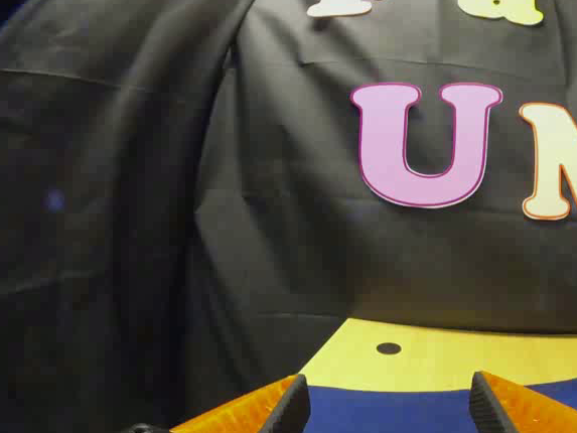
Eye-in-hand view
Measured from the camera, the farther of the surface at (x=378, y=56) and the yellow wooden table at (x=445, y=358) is the surface at (x=378, y=56).
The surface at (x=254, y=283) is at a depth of 75.8 cm.
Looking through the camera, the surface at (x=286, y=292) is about 73.3 cm away.
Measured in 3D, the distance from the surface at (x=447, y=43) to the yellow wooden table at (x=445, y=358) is 72.2 cm.
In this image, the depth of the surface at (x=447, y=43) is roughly 52.3 cm.
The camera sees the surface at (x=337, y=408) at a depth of 37.6 cm.
